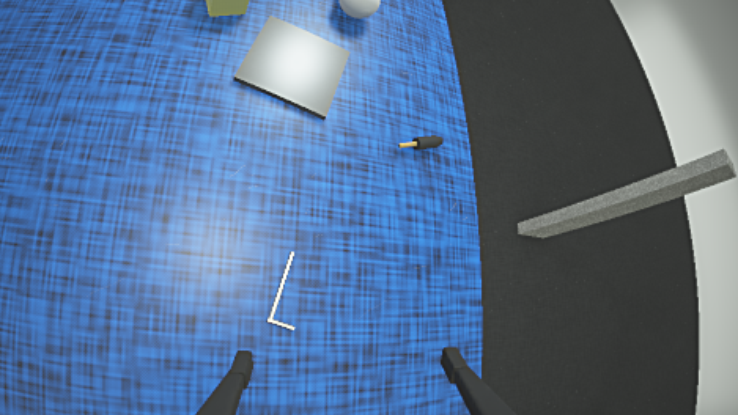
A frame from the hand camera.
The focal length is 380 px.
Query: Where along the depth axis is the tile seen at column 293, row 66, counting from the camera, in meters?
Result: Around 0.279 m
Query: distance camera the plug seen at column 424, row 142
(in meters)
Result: Around 0.310 m
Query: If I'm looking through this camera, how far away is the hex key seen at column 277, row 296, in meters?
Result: Around 0.228 m
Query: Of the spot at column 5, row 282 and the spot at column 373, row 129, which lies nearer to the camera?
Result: The spot at column 5, row 282
